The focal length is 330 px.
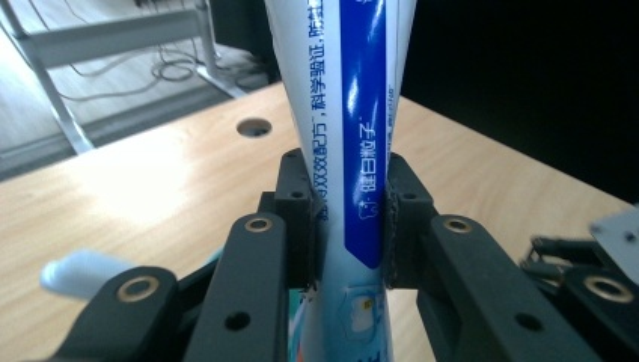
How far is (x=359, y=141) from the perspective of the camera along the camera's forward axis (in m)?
0.085

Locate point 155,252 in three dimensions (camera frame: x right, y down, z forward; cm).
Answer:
(-15.0, 6.7, 30.0)

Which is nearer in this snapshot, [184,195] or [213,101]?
[184,195]

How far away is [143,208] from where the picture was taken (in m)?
0.338

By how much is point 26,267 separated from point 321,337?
0.319 metres

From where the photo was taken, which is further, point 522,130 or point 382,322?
point 522,130

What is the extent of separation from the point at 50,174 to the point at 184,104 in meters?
1.378

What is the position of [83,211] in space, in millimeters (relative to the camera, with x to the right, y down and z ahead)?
(-239, 32, 330)

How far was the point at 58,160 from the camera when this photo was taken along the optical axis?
1.279 m

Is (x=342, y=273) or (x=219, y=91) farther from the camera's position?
(x=219, y=91)

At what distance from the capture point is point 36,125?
4.677 feet

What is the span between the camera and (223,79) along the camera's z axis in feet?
5.976

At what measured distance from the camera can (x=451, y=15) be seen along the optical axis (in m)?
0.642

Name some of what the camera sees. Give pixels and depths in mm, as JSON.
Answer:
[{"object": "tube", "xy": [354, 136], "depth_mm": 85}]

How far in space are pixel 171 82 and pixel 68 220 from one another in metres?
1.683

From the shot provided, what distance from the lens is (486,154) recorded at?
0.451 meters

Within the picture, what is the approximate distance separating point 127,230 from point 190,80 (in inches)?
67.23

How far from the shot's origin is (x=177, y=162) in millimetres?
394
